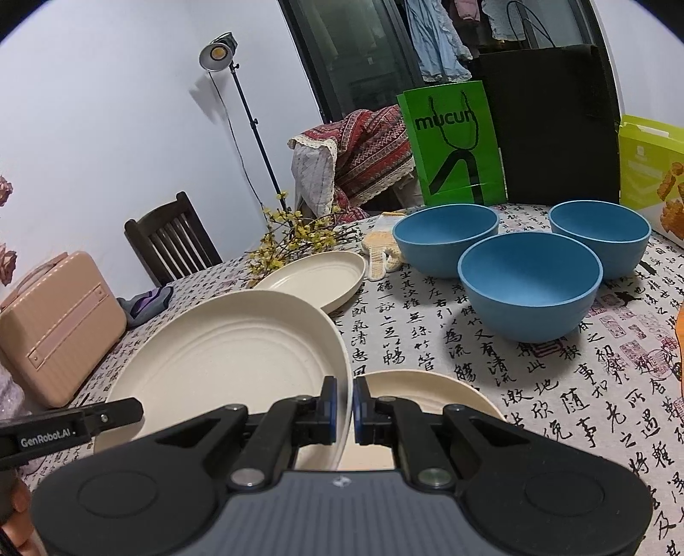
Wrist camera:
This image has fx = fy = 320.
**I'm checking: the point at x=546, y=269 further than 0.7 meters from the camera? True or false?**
False

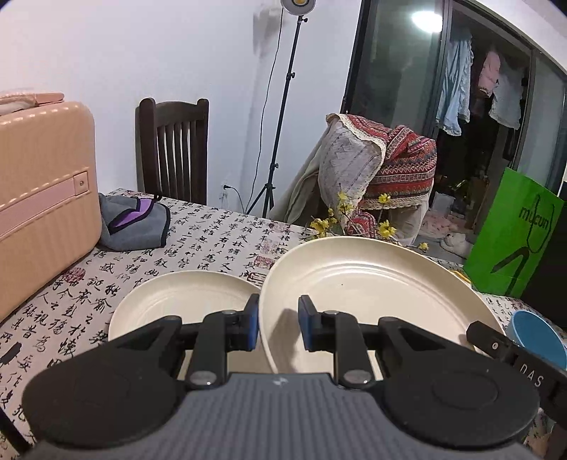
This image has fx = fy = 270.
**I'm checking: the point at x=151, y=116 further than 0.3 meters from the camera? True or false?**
True

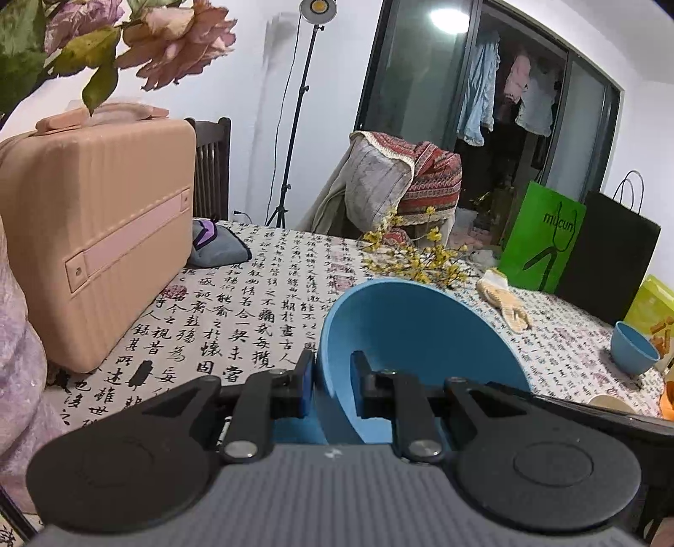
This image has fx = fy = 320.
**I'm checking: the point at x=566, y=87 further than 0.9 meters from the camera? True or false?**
True

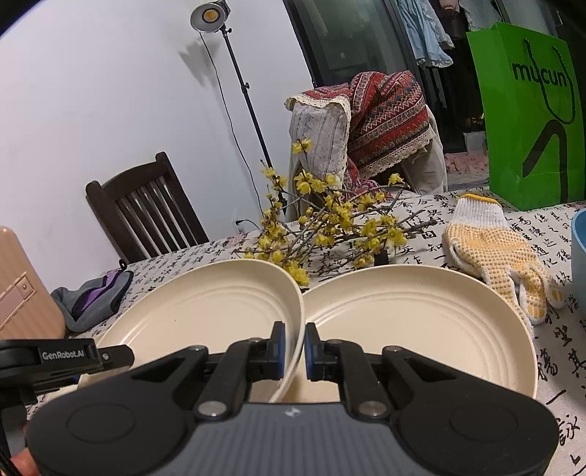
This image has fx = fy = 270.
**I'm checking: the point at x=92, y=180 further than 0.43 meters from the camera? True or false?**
True

